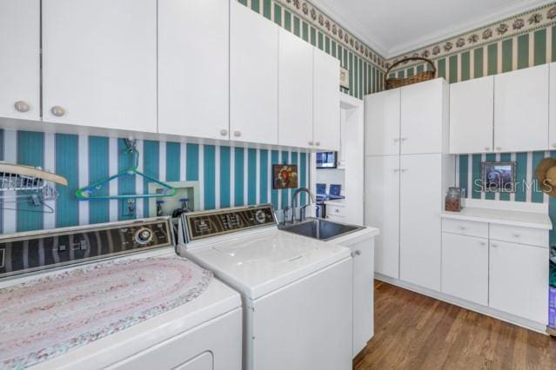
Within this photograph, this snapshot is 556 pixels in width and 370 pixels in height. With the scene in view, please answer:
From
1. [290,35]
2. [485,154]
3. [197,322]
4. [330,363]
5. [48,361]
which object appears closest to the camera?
[48,361]

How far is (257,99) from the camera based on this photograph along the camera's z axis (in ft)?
4.91

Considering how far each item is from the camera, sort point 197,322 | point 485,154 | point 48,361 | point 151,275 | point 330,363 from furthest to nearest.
point 485,154, point 330,363, point 151,275, point 197,322, point 48,361

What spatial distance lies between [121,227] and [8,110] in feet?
2.01

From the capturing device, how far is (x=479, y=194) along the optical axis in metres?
2.76

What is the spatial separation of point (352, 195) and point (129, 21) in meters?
2.69

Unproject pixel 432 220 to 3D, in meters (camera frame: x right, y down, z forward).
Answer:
(1.60, 0.37, 2.62)

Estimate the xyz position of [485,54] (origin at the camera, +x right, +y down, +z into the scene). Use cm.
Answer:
(223, -141, 272)

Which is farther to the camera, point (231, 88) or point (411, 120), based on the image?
point (411, 120)

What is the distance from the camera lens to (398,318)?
231 centimetres

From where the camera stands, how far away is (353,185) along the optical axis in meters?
3.09

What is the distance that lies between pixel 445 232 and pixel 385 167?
913 millimetres

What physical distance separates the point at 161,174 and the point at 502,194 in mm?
3227

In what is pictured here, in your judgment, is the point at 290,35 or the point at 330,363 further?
the point at 290,35

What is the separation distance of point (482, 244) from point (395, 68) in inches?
96.0

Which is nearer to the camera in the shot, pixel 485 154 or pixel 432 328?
pixel 432 328

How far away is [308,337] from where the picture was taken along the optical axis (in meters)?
1.12

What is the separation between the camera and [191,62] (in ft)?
3.97

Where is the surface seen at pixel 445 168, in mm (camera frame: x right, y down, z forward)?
(1768, -169, 2660)

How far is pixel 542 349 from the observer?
6.19 ft

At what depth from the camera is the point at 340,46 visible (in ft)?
8.93

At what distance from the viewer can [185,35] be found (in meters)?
1.19

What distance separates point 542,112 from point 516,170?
604 mm
